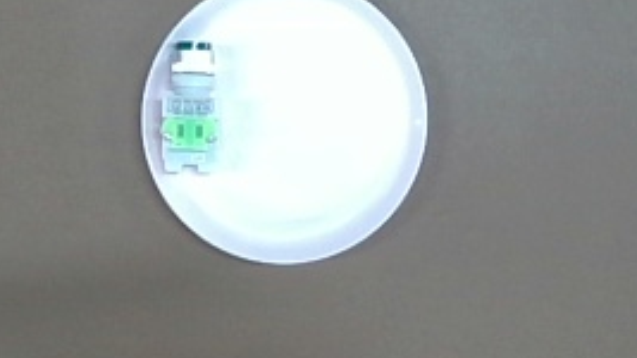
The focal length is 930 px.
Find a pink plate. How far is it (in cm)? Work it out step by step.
Position in the image: (332, 144)
Endpoints: (141, 120), (428, 120)
Apparent size = 428 − 141 = 287 px
Real size ≈ 18.5 cm
Distance from the camera = focal length × real size ÷ apparent size = 930 × 18.5 ÷ 287 = 59.9 cm
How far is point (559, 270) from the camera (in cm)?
62.2
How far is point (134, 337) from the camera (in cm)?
63.4
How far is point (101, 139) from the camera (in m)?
0.616
